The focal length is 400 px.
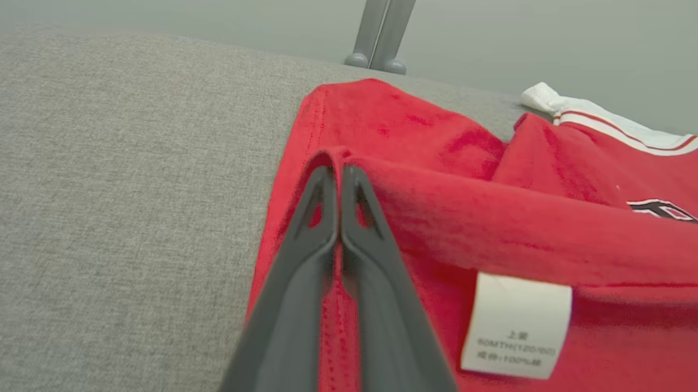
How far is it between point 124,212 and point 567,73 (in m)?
0.71

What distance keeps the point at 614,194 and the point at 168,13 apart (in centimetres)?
60.4

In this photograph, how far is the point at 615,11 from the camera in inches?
23.26

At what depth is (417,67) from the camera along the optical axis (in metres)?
0.65

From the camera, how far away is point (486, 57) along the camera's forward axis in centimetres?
64.0

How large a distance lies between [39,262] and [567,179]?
271 millimetres

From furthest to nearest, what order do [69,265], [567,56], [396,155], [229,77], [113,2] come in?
[567,56], [113,2], [229,77], [396,155], [69,265]

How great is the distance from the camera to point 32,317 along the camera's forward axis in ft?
0.44

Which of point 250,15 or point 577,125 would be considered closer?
point 577,125

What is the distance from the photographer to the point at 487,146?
0.26 m

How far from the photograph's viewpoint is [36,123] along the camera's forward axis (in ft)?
0.64

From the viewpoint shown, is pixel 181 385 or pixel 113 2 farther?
pixel 113 2

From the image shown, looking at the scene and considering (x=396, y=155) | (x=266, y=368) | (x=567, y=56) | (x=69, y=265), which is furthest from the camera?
(x=567, y=56)

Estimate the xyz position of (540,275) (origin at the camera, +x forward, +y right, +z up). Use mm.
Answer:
(127, 59, -24)

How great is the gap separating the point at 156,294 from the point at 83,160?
86mm

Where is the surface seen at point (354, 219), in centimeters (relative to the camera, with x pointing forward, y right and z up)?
(8.6, 0.1, -0.5)

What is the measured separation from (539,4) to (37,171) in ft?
2.15

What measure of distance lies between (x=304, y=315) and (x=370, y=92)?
20.5 centimetres

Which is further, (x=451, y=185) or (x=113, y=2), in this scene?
(x=113, y=2)

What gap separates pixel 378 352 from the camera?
0.211 feet

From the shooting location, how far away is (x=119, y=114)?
0.699 feet

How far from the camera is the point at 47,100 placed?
20.9cm

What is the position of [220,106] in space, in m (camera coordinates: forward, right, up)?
(0.239, -0.080, 0.057)
